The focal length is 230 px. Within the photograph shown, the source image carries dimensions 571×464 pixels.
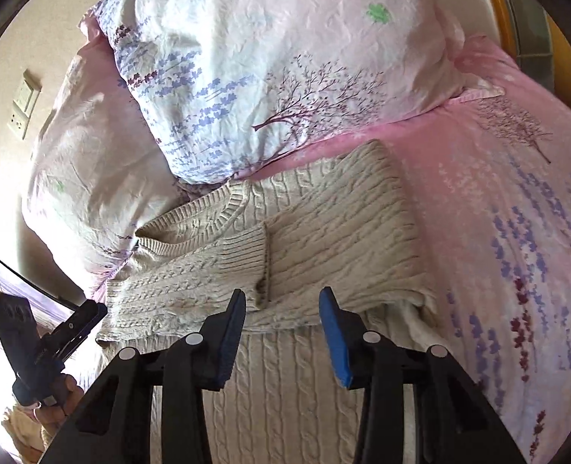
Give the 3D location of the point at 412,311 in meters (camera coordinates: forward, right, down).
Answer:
(0.113, 0.073, 0.045)

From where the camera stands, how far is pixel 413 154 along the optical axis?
7.54 inches

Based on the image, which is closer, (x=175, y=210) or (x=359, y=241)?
(x=359, y=241)

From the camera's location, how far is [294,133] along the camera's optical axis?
0.23 m

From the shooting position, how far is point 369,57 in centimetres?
15.6

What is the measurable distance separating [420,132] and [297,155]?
0.15 m

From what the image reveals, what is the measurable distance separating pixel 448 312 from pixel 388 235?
67mm

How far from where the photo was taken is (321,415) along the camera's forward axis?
0.11 meters

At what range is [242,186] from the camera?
27.9 cm

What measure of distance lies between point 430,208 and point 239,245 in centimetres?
18.3

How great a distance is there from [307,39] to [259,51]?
1.81 inches

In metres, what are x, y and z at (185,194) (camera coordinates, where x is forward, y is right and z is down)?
(0.326, -0.152, -0.057)

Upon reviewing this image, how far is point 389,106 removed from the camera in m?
0.19

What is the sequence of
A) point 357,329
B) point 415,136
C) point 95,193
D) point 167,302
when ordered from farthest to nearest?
1. point 95,193
2. point 167,302
3. point 415,136
4. point 357,329

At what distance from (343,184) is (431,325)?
0.430ft

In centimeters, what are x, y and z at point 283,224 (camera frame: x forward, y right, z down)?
(21.5, -0.1, -0.7)

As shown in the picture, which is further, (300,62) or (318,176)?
(318,176)

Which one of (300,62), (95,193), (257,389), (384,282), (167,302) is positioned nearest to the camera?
(384,282)

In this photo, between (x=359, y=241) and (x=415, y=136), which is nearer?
(x=359, y=241)

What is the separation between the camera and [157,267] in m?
0.30

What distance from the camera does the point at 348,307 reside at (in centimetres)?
13.2

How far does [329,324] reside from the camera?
0.311 ft

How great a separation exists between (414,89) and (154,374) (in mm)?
286
